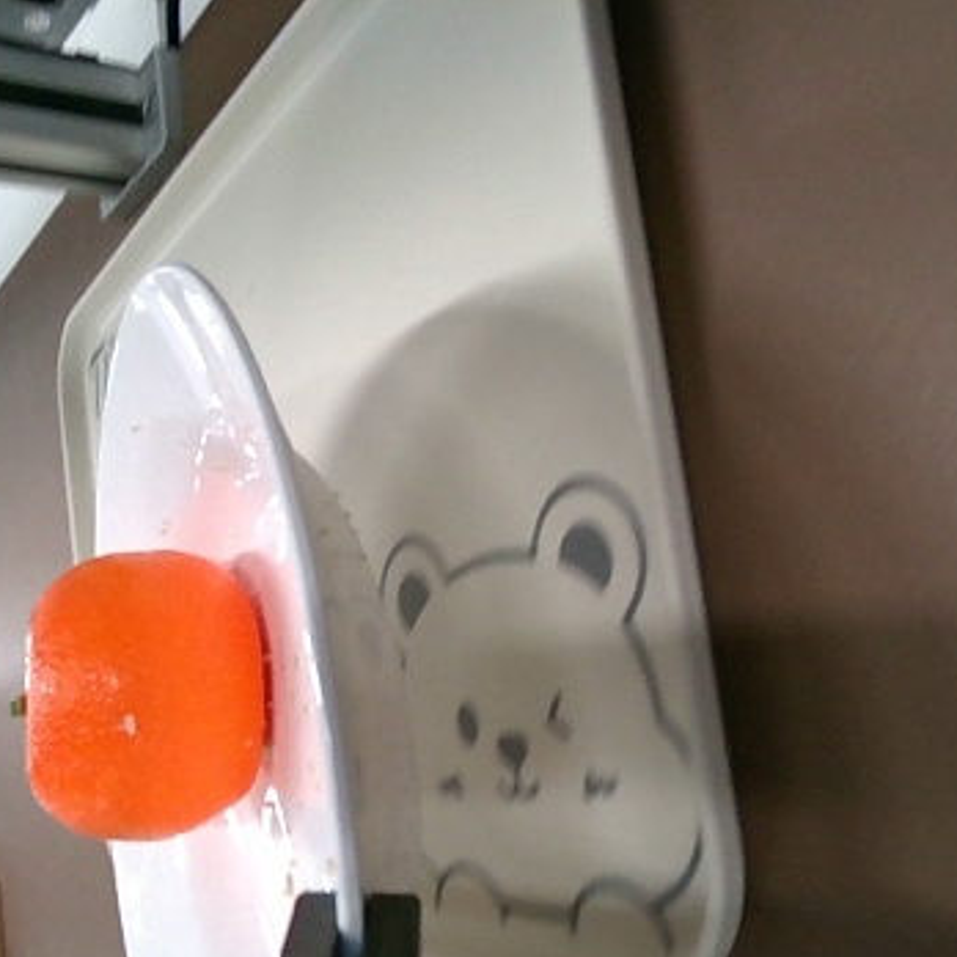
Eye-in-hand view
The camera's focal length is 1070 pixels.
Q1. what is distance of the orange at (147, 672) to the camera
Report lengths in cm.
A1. 22.9 centimetres

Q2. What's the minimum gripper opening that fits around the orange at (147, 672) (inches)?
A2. 2.1 inches

